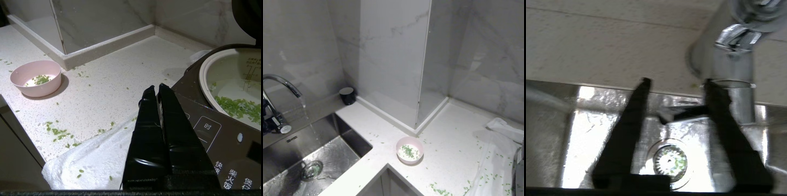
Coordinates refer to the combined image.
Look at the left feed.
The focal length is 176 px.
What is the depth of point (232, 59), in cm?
32.3
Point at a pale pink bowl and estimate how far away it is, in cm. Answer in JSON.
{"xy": [39, 88], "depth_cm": 41.6}
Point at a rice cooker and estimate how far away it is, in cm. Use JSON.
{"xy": [242, 142], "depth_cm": 13.9}
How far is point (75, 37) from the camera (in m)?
0.514
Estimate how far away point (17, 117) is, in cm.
39.5
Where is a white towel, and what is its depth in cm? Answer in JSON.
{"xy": [93, 158], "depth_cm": 32.6}
